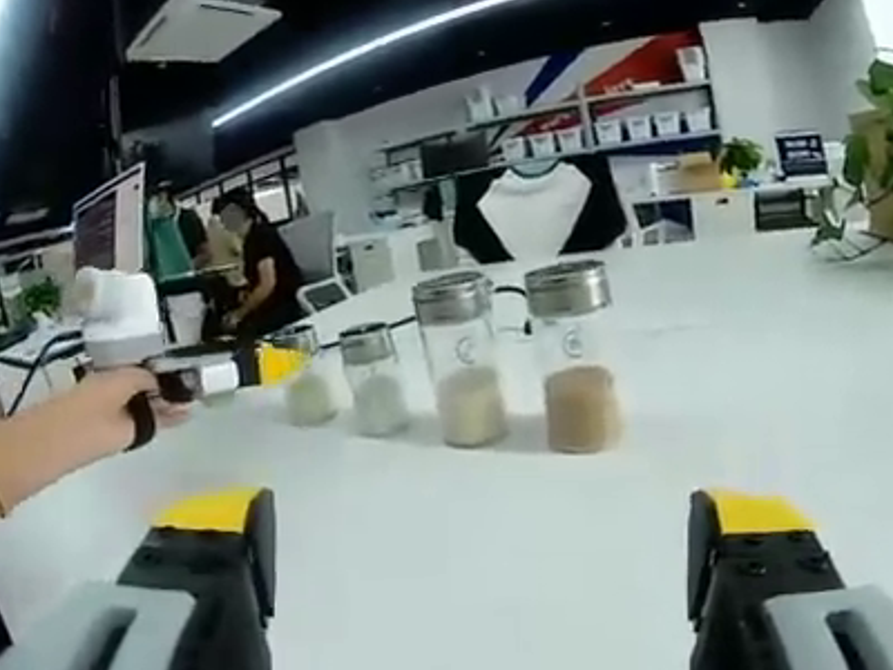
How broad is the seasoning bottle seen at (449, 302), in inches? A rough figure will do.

Looks like 2 in.

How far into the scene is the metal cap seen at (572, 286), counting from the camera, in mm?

Approximately 279 mm.

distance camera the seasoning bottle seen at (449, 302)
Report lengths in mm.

Roughly 315 mm.

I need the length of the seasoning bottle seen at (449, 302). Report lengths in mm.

Around 126 mm long.

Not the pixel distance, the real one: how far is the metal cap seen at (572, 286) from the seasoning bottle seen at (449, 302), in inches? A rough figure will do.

It's about 3 in.

